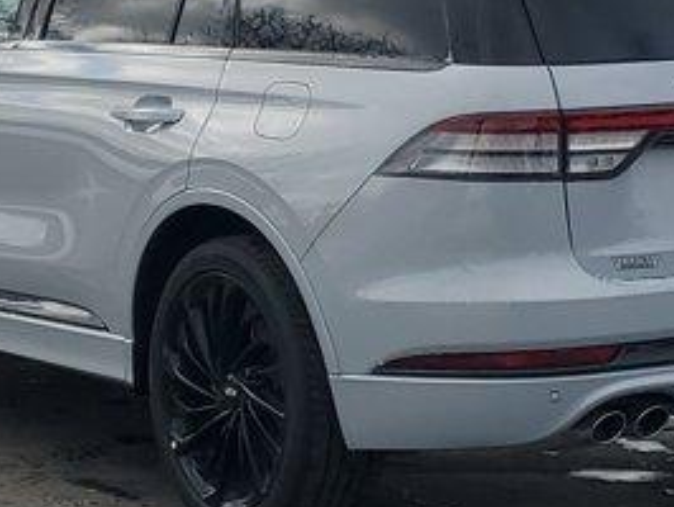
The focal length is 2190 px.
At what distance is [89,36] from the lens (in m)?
6.10

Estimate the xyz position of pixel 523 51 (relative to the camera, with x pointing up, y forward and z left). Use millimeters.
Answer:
(451, 4888, -418)

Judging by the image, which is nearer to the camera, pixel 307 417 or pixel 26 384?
pixel 307 417

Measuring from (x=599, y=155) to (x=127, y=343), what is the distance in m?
1.58

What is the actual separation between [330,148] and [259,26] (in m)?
0.60

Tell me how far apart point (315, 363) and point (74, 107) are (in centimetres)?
122

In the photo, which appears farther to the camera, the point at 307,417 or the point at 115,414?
the point at 115,414

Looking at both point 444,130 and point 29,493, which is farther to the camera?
point 29,493

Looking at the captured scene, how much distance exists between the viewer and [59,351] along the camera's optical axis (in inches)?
241

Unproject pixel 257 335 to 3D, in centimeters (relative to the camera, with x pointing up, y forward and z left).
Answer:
(-20, 542, 20)

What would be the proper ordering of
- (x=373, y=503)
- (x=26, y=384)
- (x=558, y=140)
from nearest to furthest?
(x=558, y=140) < (x=373, y=503) < (x=26, y=384)

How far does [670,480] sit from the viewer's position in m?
6.20

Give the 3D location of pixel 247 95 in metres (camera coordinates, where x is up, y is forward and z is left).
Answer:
(0.39, 5.41, 0.22)

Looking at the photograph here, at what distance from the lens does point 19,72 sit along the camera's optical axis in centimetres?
623

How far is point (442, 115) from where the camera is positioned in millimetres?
4875

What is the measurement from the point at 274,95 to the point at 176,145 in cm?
36

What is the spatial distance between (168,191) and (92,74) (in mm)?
556

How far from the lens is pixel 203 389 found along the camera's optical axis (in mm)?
5607

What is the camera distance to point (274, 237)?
17.1 feet

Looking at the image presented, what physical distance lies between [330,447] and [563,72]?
3.53 ft

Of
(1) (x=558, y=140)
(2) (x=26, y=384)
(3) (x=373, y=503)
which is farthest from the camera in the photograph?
(2) (x=26, y=384)

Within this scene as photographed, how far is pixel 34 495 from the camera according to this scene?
6147 mm

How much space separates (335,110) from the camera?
5126 mm
